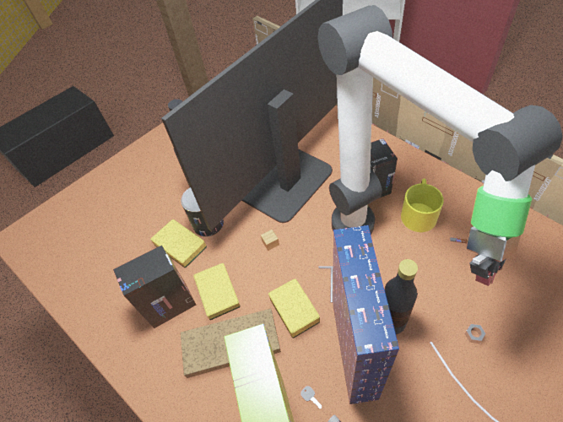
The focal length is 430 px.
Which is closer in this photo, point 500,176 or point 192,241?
point 500,176

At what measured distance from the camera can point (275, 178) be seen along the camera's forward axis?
1108 mm

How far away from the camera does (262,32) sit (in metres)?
1.35

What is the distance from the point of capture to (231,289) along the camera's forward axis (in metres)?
0.92

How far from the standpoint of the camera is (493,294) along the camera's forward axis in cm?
87.6

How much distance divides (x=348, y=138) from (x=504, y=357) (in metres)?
0.52

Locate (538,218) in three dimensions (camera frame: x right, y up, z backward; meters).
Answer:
(0.614, -0.017, -0.973)

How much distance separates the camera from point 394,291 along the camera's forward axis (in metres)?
0.73

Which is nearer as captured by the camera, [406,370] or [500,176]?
[500,176]

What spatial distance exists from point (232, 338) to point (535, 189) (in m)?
0.83

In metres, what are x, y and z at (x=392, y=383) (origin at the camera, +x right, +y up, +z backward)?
(0.211, -0.328, -0.795)

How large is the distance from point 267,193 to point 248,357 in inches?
22.54

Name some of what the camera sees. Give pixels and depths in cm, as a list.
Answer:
- block (269, 240): 97.5 cm
- key (310, 395): 79.6 cm
- sponge (294, 308): 87.0 cm
- nut (478, 330): 82.6 cm

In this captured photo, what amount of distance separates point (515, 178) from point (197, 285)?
0.66 metres

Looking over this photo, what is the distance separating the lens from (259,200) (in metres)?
1.07

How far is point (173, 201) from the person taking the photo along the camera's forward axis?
1108 mm

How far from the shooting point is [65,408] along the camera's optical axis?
1721mm
